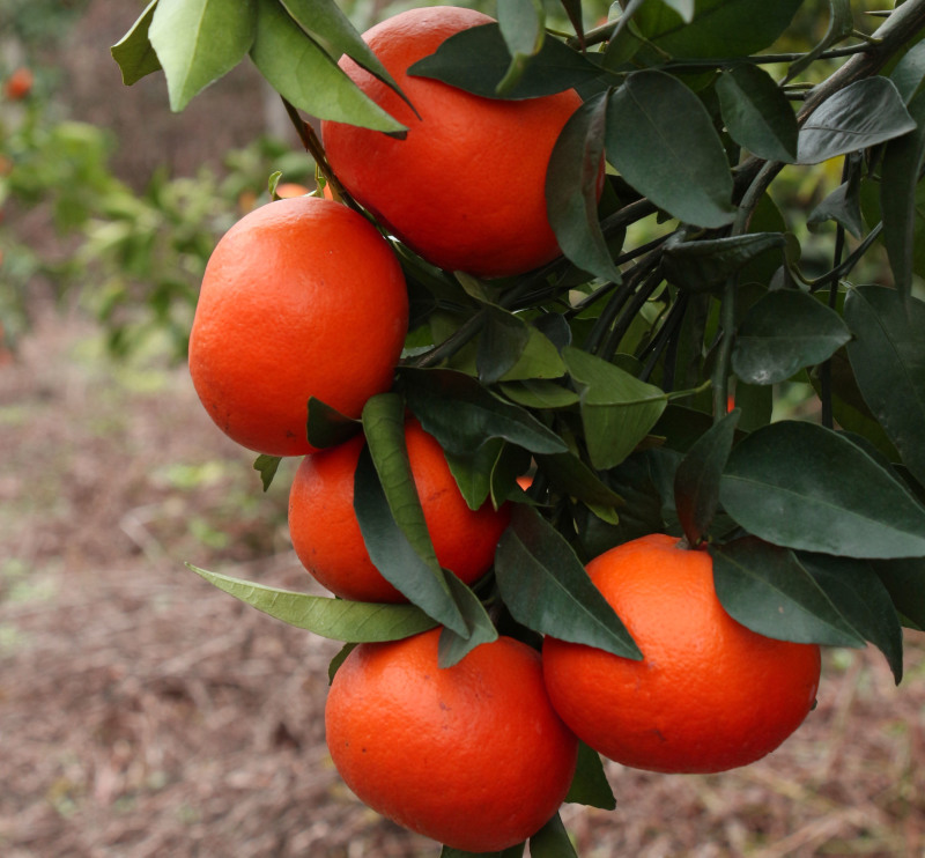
Q1. Guess how far the green leaf @ (325, 612) is from the lens. (Unit: centimetres) Tell me briefly.
A1. It's roughly 38.5 centimetres from the lens.

Q2. What's the z-distance of the surface at (769, 624) from the camera, in centimetres? Tell me briefly.
A2. 33.7 centimetres or so.

Q3. Compute the depth of the surface at (748, 106) in camera coordinates. (Unit: centimetres) Tell me briefly.
A3. About 35.2 centimetres from the camera.

Q4. What's the camera's distance to the surface at (814, 489), in centimetres? Tell me briefly.
A4. It's about 34.4 centimetres away.

Q5. How far apart, point to point, are the surface at (682, 130) and the green leaf @ (325, 612), in centimetres? Tell me briefly.
A5. Just about 15.7 centimetres.

